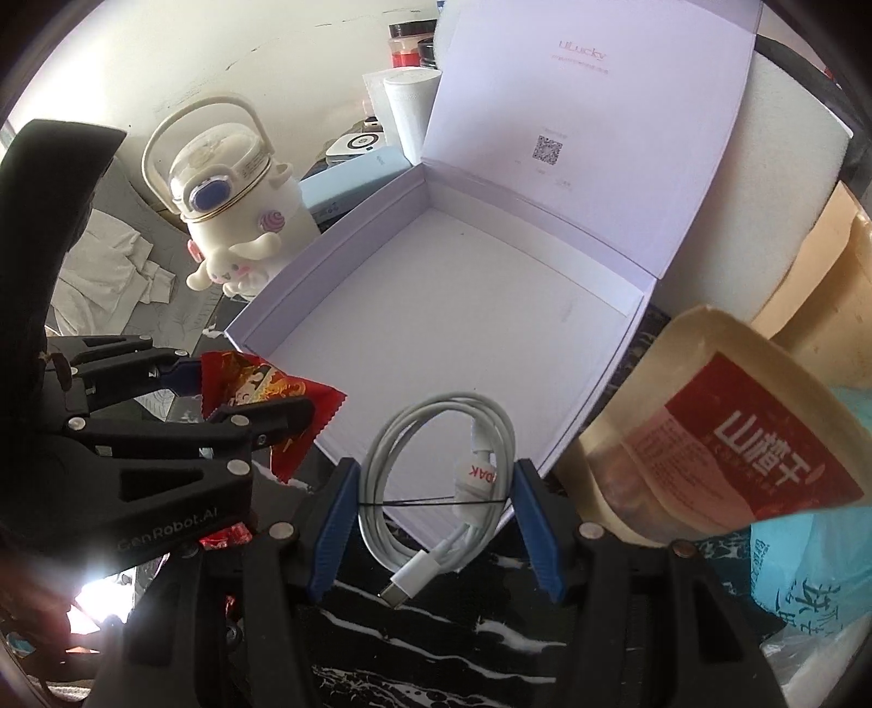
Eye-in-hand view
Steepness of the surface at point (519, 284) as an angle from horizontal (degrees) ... 0°
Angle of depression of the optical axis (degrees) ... 64°
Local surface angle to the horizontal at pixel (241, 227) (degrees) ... 65°
